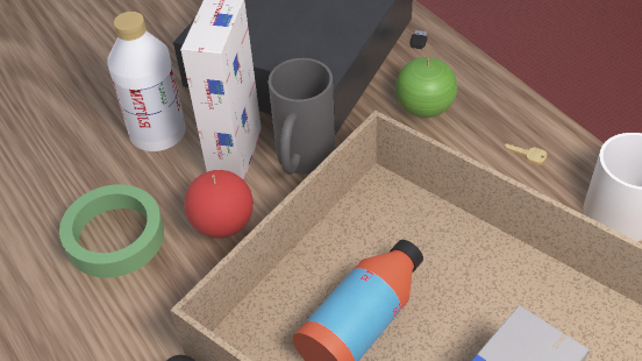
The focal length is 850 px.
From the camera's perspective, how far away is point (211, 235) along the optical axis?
33.31 inches

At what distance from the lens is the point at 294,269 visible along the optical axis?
837mm

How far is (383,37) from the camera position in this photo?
3.297ft

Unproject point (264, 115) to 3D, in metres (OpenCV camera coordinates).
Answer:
(-0.065, -0.074, 0.984)

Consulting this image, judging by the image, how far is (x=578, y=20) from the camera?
2225 mm

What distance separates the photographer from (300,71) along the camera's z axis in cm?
89.4

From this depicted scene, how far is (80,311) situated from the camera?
0.82m

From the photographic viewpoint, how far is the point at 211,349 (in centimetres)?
72.4

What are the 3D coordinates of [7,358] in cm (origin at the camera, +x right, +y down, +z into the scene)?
(-29.2, 16.5, 78.7)

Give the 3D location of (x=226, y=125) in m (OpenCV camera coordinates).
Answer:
(-0.095, -0.055, 0.850)

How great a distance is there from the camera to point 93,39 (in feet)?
3.57

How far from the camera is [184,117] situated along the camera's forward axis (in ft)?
3.24

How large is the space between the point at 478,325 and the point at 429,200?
6.06 inches
